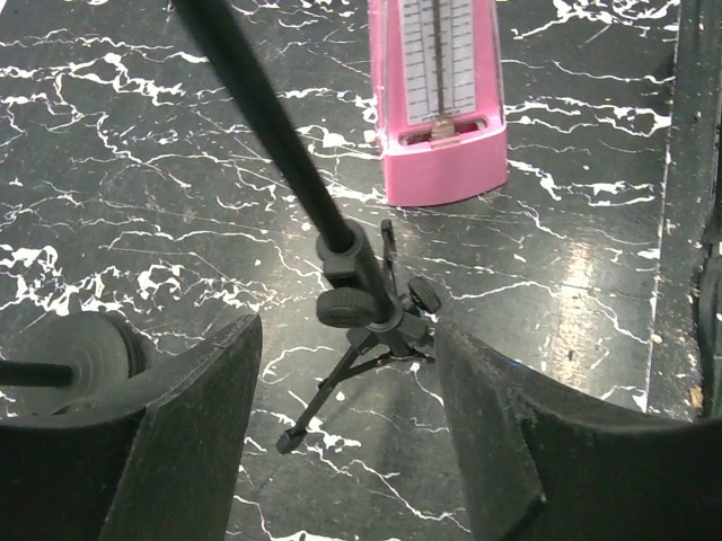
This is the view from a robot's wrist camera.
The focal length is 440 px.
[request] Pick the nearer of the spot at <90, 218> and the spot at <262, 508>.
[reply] the spot at <262, 508>
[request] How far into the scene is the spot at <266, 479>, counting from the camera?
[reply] ~12.4 in
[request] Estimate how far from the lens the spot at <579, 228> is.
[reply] ~12.5 in
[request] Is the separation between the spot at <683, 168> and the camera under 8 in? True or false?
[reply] false
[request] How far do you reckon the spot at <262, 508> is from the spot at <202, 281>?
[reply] ~7.1 in
